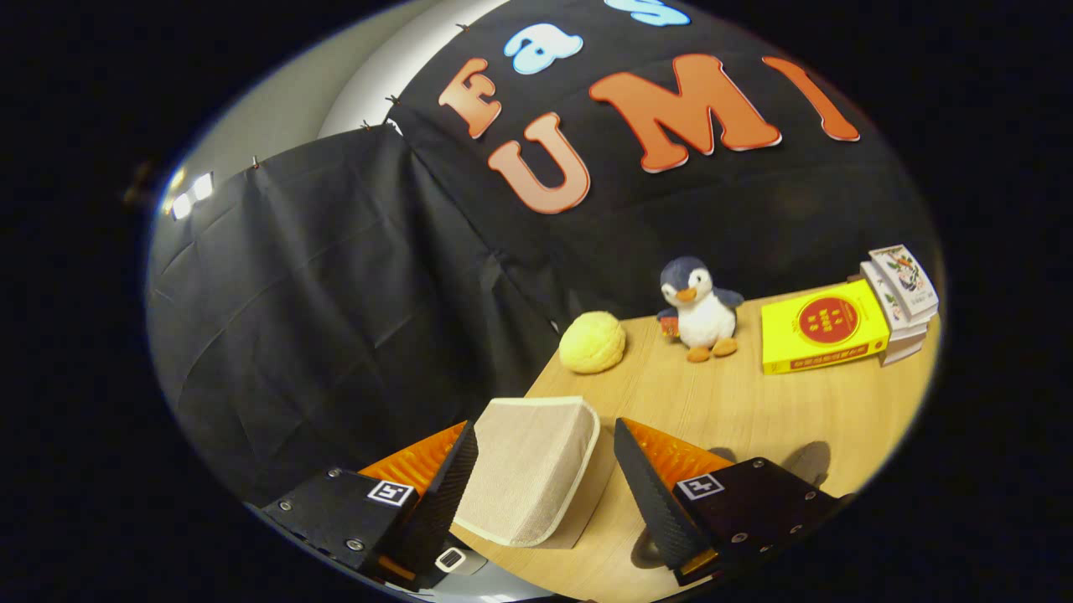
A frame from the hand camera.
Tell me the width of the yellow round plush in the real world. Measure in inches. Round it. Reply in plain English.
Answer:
The yellow round plush: about 6 in.
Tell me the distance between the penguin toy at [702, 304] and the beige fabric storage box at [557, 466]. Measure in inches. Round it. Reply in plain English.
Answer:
Around 15 in, point to point.
